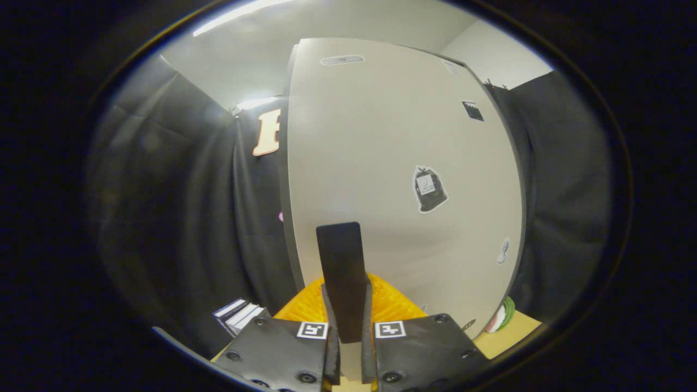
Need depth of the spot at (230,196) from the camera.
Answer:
69.9 centimeters
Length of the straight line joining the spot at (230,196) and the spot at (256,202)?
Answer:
15.0 centimeters
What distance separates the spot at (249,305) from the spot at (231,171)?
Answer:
70.3 centimeters
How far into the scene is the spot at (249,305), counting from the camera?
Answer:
37.9 centimeters
